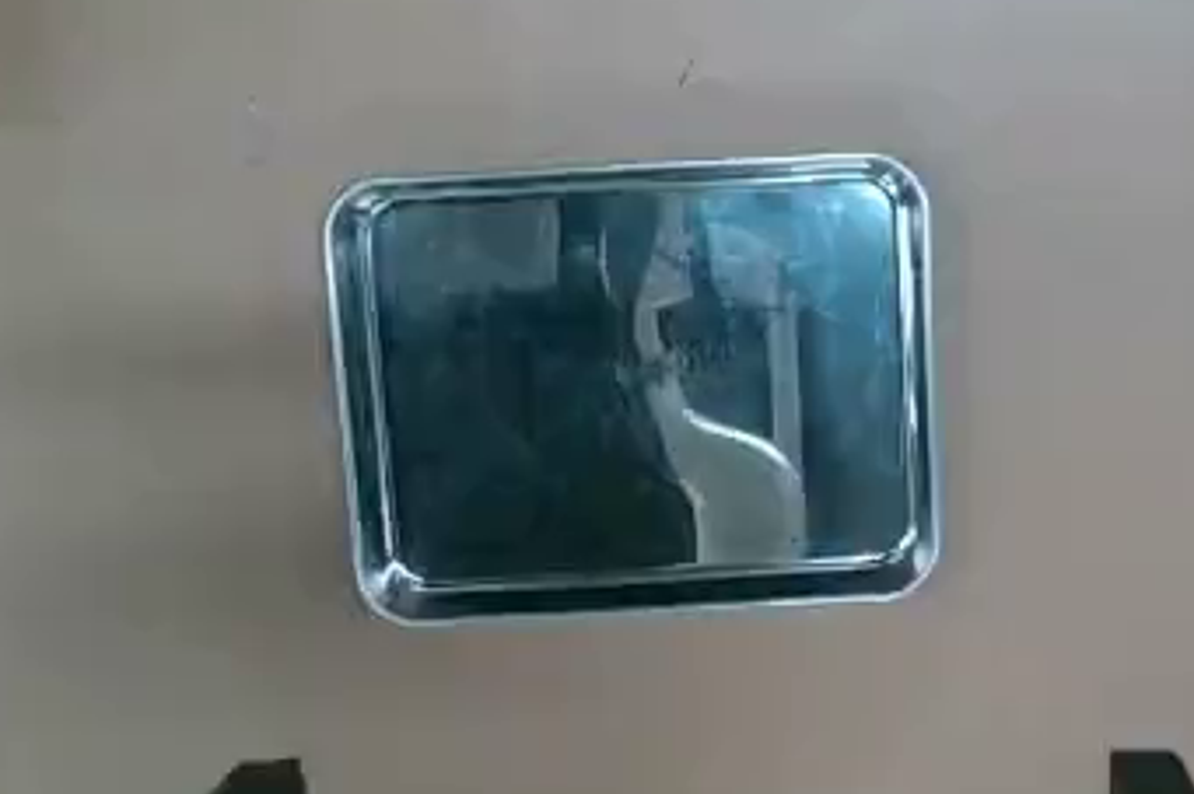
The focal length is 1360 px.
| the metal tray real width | 267 millimetres |
